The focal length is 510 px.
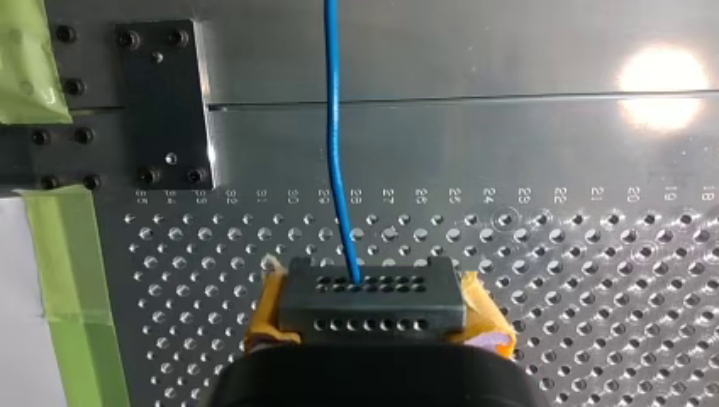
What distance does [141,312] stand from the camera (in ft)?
1.164

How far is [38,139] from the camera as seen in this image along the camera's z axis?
0.328 metres

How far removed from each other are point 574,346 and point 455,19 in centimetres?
21.1

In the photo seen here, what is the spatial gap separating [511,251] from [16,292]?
341mm

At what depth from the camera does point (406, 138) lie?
0.984 feet

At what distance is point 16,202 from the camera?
34.3 cm

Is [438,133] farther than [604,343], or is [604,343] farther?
[604,343]

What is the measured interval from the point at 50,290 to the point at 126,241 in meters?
0.073

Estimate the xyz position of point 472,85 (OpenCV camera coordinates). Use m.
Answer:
(0.062, -0.074, 0.288)

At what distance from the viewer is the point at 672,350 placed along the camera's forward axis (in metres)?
0.316

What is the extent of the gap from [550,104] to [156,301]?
11.05 inches

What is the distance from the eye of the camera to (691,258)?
29.9 cm

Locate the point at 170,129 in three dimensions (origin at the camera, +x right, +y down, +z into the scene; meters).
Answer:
(-0.117, -0.054, 0.313)

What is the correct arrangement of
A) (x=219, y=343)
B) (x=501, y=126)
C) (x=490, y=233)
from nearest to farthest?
1. (x=501, y=126)
2. (x=490, y=233)
3. (x=219, y=343)

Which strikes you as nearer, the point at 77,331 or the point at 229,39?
the point at 229,39

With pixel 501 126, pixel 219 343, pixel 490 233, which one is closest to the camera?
pixel 501 126

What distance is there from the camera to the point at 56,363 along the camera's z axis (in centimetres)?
37.6

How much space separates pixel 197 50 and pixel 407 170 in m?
0.141

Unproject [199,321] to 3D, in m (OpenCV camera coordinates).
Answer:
(-0.111, 0.071, 0.351)

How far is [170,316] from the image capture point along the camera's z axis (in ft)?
1.157

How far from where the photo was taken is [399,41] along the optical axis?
28.6 centimetres

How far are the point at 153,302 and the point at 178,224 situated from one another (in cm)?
6.2

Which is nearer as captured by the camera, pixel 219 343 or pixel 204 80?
pixel 204 80
